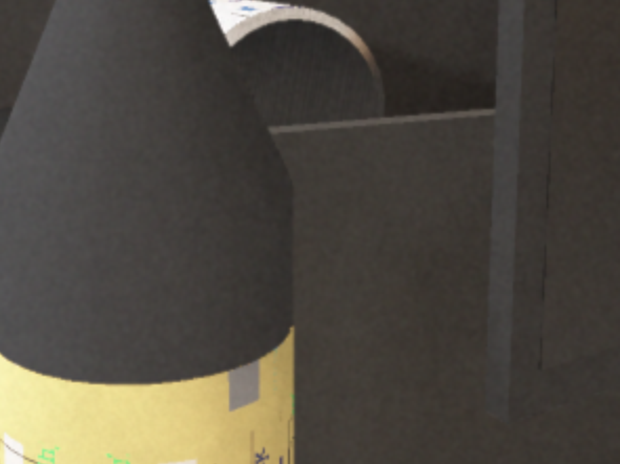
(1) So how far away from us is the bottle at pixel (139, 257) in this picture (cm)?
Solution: Around 37.6 centimetres.
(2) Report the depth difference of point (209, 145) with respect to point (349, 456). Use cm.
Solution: Close to -17.6 centimetres.
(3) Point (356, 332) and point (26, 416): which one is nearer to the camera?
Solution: Point (26, 416) is the nearer one.
